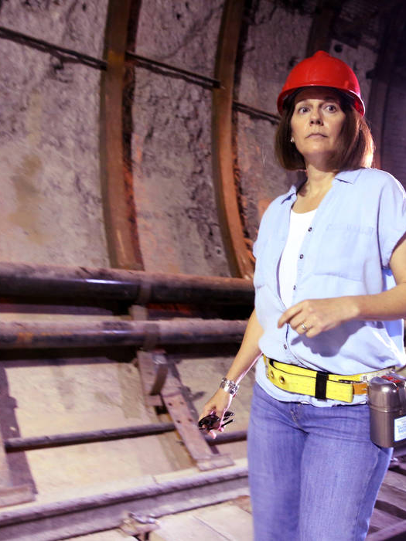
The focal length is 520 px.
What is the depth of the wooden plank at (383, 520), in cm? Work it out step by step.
Edge pixels: (369, 533), (401, 518)
Physical size ≈ 19.0 cm
Apparent size = √((401 − 369)² + (533 − 518)²) = 35 px
Depth = focal length × physical size / apparent size = 520 × 19.0 / 35 = 282.3 cm
